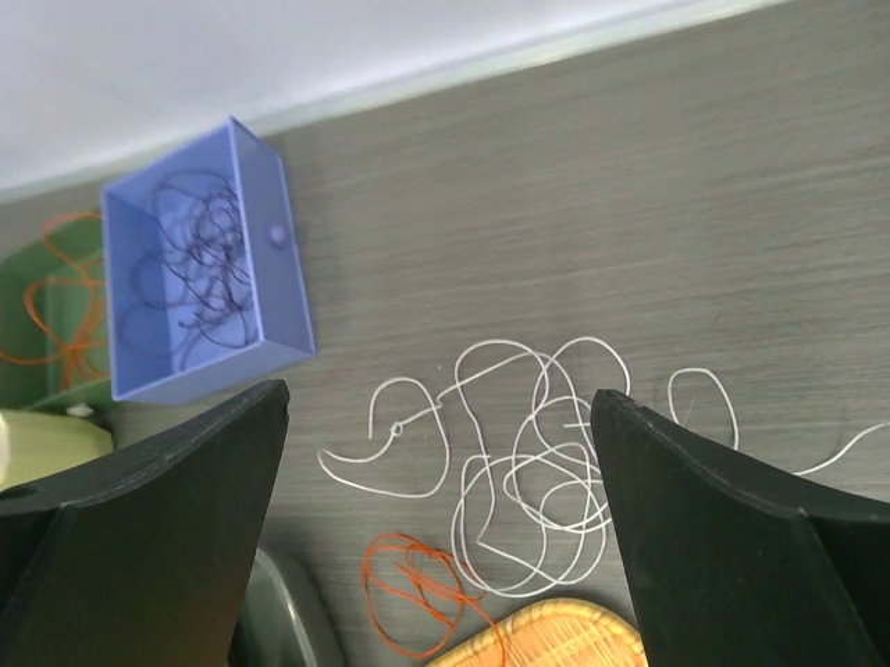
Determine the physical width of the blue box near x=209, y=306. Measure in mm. 183
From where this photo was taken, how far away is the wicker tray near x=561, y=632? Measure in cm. 36.2
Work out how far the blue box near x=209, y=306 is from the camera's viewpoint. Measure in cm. 54.7
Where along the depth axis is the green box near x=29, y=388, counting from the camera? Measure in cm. 59.3
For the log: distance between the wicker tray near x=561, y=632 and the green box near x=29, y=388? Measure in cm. 60.0
